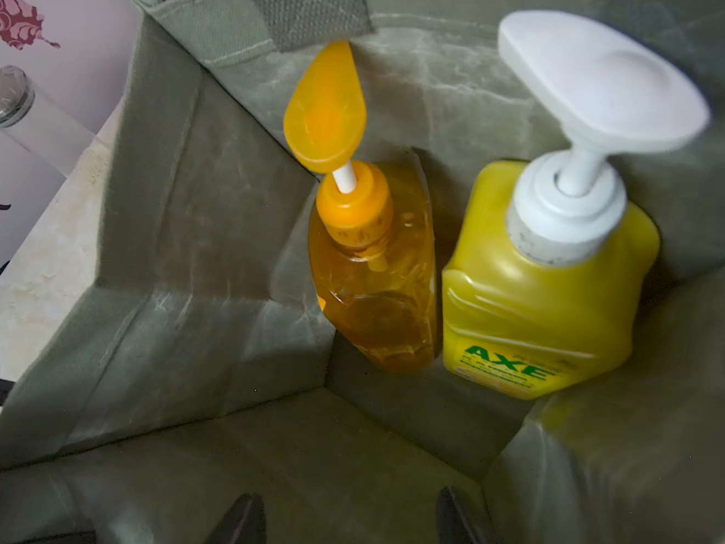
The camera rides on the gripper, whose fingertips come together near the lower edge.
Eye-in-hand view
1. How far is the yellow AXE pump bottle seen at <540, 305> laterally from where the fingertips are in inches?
Right by 2.8 inches.
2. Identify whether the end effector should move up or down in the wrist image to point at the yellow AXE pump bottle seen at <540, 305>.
Up.
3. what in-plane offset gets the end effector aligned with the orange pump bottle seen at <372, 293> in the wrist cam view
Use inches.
Right by 0.4 inches and up by 0.2 inches.
